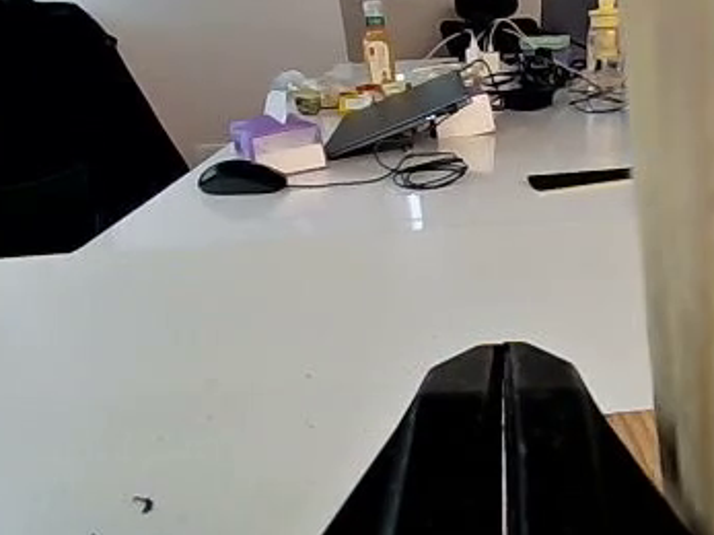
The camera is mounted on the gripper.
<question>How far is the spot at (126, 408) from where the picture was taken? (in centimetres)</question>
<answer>Around 40.3 centimetres</answer>
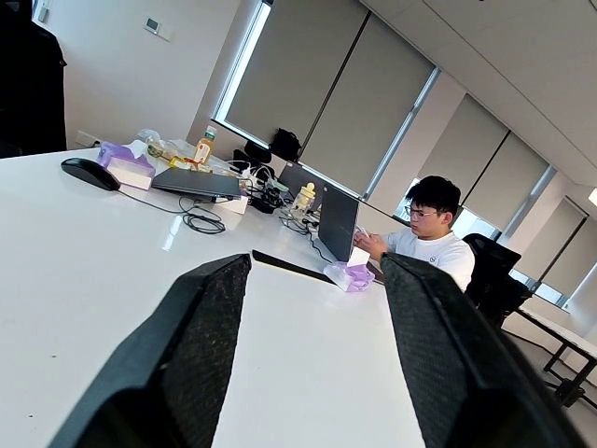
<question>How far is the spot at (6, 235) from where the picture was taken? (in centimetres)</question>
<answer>Around 32.1 centimetres</answer>
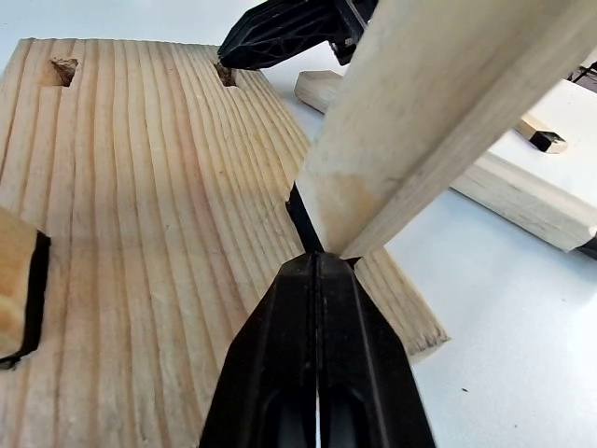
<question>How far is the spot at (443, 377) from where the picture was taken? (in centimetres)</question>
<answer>Around 10.9 centimetres</answer>
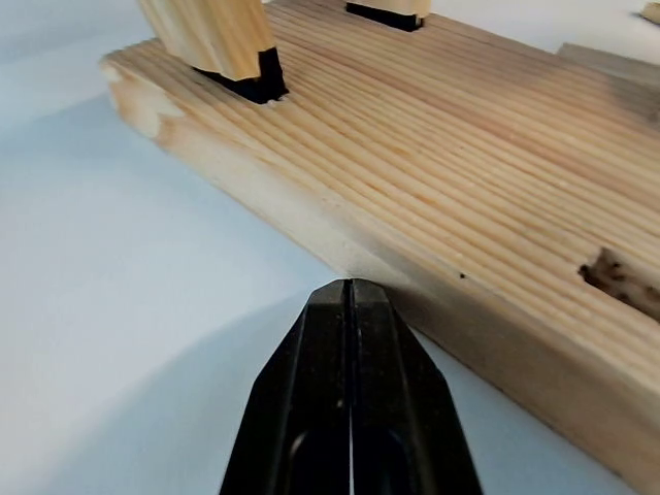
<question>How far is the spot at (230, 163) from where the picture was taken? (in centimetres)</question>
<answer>Around 10.7 centimetres</answer>
